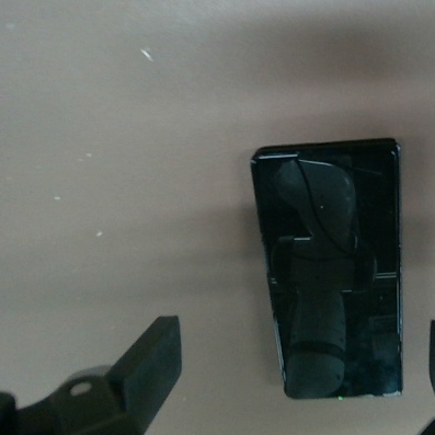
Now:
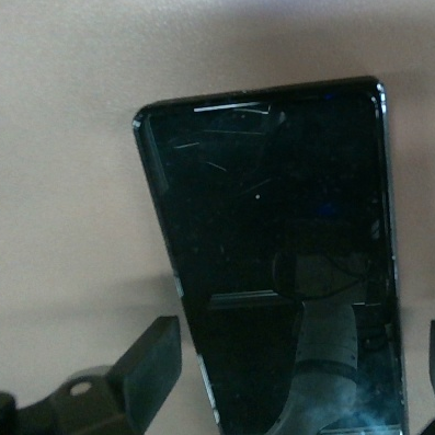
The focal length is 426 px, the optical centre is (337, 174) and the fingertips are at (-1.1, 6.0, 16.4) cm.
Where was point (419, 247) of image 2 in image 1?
[413, 234]
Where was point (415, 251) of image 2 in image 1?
[409, 234]
